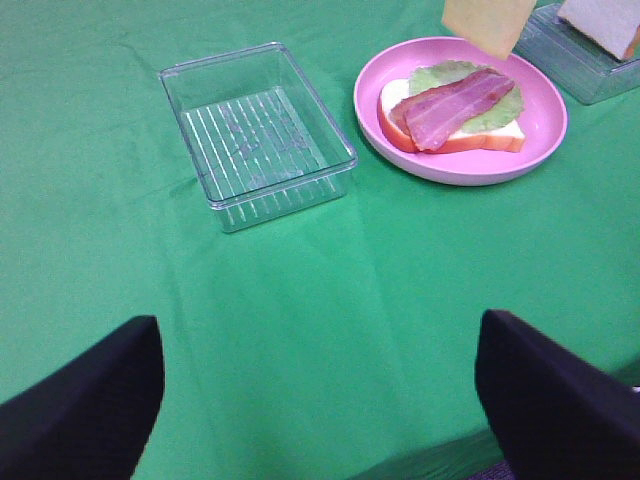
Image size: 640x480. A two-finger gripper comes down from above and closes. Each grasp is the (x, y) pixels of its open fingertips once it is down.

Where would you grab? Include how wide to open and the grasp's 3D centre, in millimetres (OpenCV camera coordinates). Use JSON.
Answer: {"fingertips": [[289, 118], [332, 109]], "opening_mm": 45, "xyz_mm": [-7, -105, 496]}

